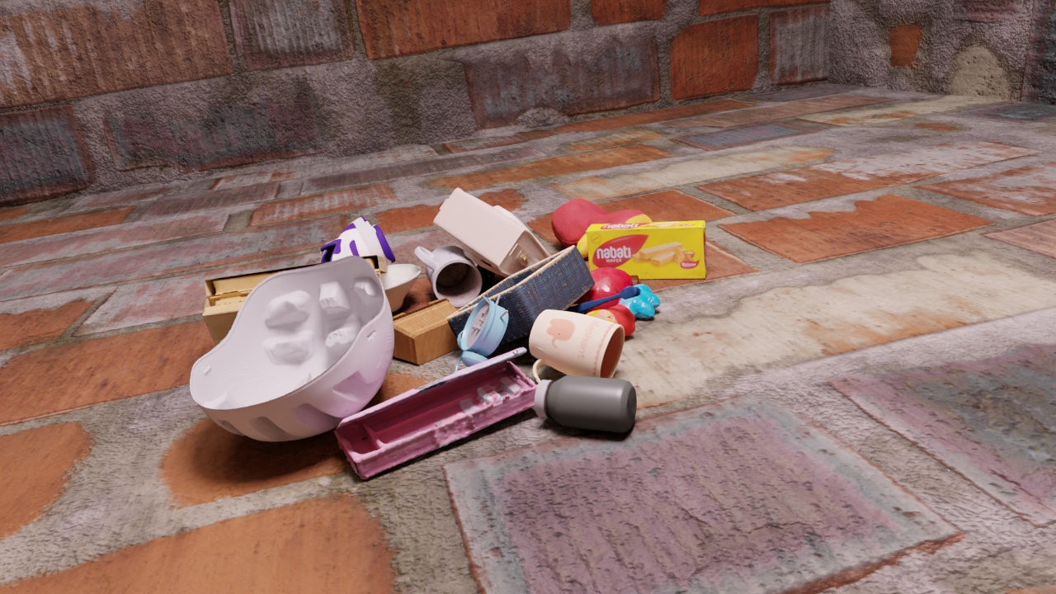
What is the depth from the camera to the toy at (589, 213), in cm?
146.3
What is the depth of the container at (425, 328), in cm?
111.0
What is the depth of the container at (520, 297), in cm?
109.9
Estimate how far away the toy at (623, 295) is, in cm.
116.6
